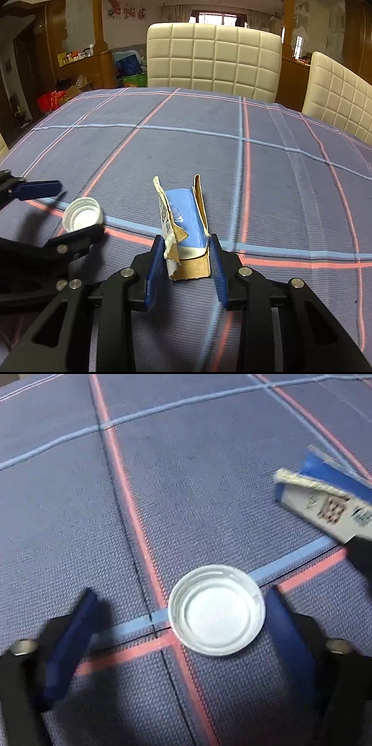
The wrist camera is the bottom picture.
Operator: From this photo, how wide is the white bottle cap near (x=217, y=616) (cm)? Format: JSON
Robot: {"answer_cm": 4.1}
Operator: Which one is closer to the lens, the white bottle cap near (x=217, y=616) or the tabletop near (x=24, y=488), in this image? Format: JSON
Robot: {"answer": "white bottle cap"}
